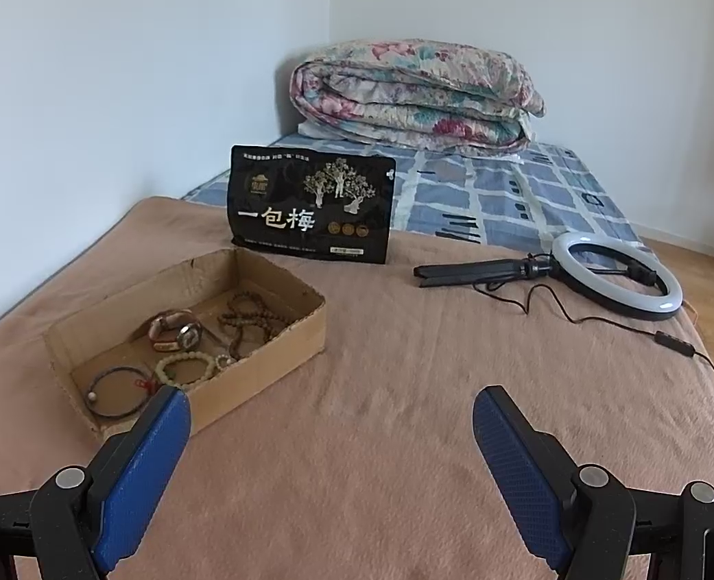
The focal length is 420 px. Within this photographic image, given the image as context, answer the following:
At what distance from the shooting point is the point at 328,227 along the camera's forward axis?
57.8 centimetres

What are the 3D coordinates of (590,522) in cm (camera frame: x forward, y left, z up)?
(6.3, -4.5, -4.4)

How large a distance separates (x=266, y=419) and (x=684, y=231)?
1964mm

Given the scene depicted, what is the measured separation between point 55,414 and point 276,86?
108.9 centimetres

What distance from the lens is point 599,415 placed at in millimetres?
373

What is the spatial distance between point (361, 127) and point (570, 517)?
1.22 meters

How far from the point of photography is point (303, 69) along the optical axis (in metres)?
1.08

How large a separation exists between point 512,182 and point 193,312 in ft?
2.80

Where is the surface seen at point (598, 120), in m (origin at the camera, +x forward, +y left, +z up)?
(1.375, -0.965, 0.656)

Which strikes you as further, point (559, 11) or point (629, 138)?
point (629, 138)

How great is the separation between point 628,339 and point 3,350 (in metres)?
0.80

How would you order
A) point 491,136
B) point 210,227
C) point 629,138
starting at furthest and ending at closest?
point 629,138
point 491,136
point 210,227

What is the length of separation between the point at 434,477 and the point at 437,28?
155.3cm

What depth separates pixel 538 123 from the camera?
1.45 metres

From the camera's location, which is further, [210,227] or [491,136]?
[491,136]

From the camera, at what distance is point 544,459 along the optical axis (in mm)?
82

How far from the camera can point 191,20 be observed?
682 millimetres

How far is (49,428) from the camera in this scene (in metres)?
0.31

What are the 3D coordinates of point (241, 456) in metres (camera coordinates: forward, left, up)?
(0.325, 0.095, -0.140)

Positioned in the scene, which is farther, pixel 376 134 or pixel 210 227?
pixel 376 134

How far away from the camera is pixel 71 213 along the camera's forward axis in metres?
0.54

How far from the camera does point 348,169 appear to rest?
1.799ft

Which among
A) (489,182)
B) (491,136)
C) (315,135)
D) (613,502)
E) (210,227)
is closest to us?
(613,502)
